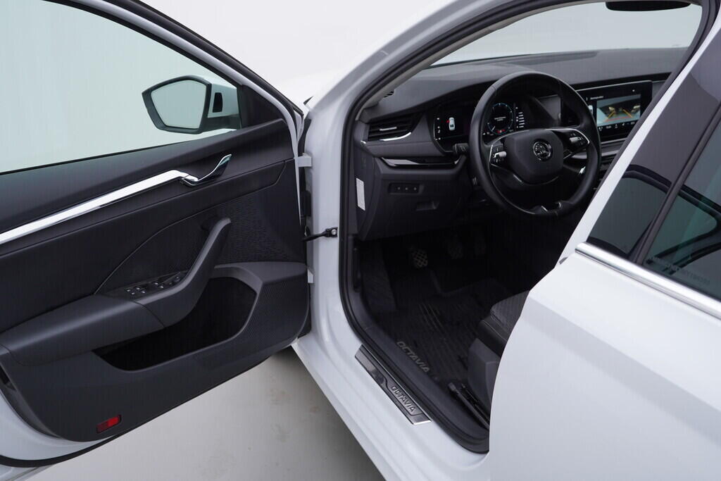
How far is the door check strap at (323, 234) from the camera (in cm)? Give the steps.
Edges: (303, 239), (337, 234)
True size: about 10.1 cm
Apparent size = sqrt((337 - 303)^2 + (239 - 234)^2) = 34 px
Focal length: about 720 px
Depth = focal length * true size / apparent size = 720 * 10.1 / 34 = 213.9 cm
